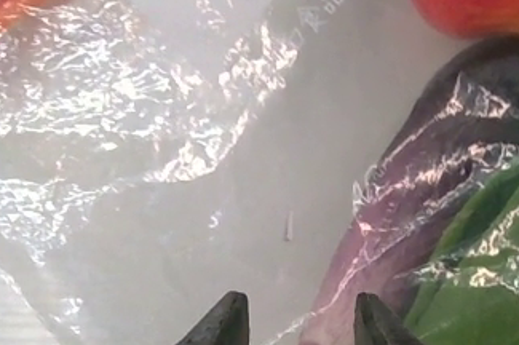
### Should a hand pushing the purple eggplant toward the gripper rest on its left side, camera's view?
no

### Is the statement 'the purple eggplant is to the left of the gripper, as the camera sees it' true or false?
false

